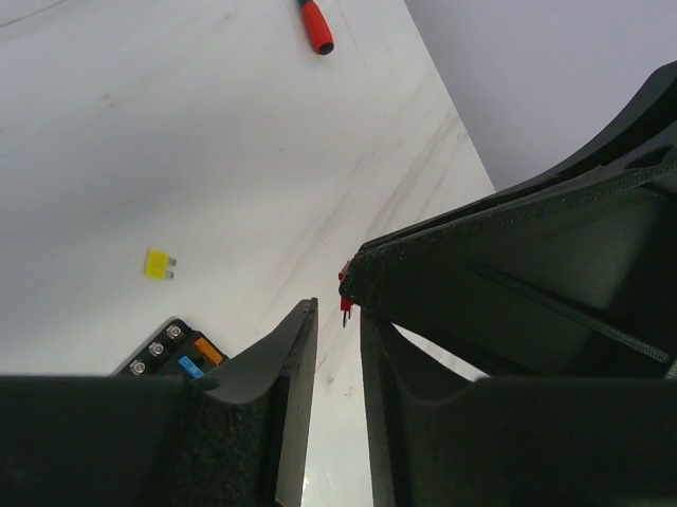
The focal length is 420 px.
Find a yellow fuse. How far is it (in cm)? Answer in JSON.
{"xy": [159, 263], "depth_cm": 28.4}
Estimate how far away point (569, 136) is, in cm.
59.5
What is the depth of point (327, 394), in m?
0.333
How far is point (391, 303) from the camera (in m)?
0.117
